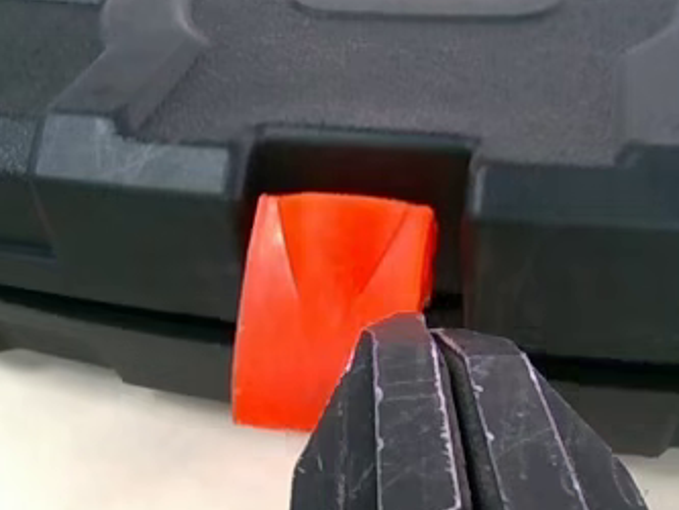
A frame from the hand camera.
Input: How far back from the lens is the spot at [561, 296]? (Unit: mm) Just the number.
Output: 120
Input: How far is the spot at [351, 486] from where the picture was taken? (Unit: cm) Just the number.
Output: 6.5
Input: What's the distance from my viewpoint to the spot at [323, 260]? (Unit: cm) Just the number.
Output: 11.9
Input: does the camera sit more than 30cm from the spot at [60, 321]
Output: no
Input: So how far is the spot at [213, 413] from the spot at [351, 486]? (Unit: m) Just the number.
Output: 0.111
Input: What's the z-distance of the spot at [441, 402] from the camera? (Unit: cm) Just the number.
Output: 7.3
